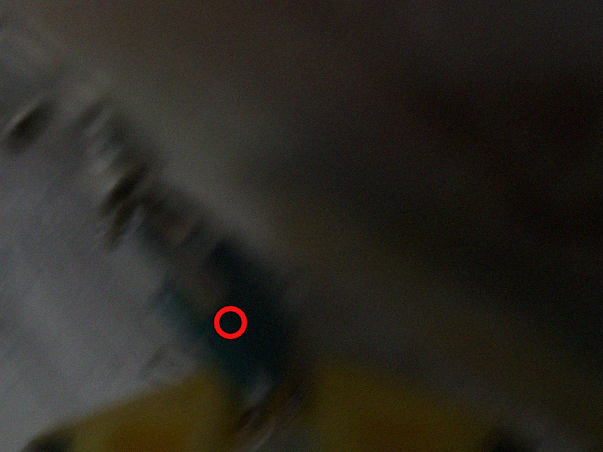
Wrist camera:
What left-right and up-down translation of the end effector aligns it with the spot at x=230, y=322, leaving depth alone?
7mm to the left and 24mm up

